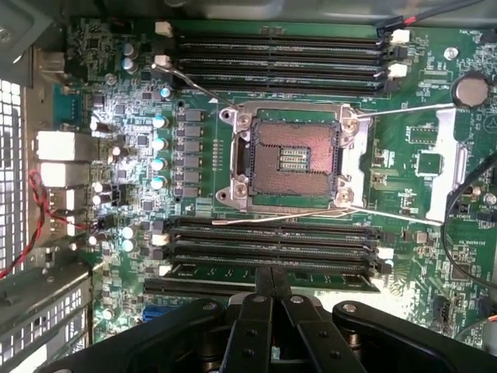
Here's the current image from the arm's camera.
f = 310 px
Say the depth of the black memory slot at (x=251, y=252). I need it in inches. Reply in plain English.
Maybe 8.3 inches.
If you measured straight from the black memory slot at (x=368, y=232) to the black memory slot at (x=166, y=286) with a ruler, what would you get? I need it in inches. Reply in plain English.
That's roughly 5.6 inches.
